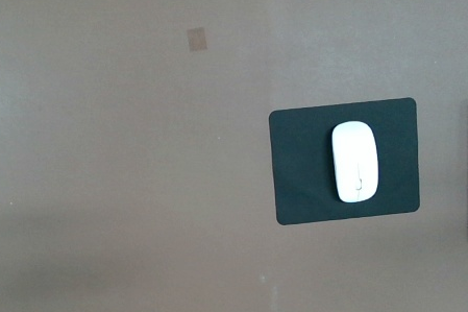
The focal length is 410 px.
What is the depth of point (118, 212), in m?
0.57
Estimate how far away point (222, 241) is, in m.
0.58
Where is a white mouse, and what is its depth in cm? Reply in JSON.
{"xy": [354, 146], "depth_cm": 54.8}
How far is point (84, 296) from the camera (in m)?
0.59
